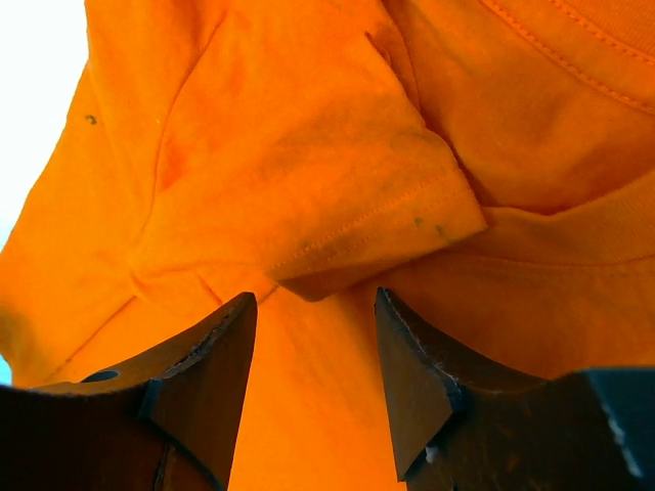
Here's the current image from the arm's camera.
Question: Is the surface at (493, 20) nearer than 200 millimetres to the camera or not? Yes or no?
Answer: Yes

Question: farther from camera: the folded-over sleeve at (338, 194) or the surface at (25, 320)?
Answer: surface at (25, 320)

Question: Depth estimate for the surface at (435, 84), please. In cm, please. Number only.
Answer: 11.8

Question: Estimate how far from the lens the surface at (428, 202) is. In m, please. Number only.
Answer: 0.123

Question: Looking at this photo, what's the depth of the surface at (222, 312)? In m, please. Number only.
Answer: 0.119

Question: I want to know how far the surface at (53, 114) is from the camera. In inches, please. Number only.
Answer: 10.2

